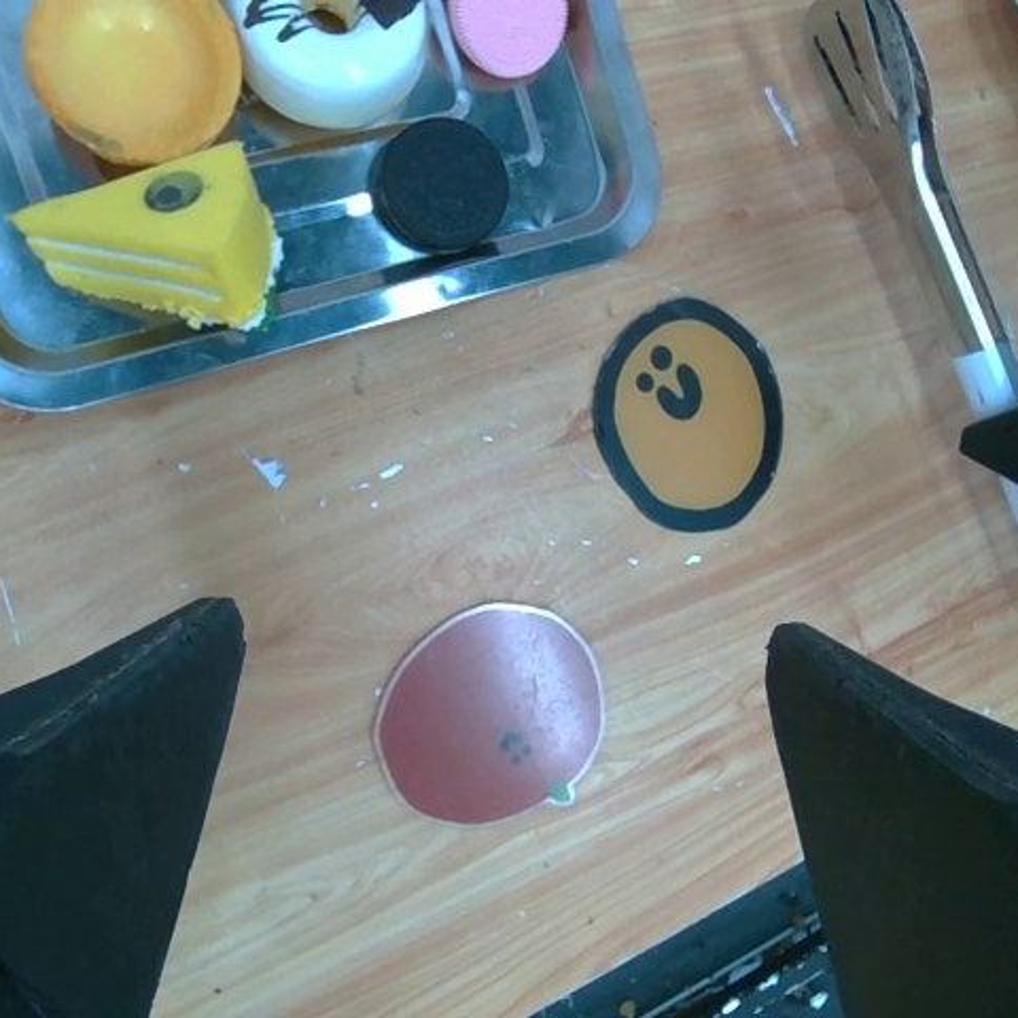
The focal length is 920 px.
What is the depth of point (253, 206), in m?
0.278
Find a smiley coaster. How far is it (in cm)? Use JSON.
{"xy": [688, 412], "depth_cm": 36.3}
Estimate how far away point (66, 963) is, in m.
0.092
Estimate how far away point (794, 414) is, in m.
0.380
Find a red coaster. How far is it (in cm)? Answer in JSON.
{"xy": [493, 711], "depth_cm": 34.0}
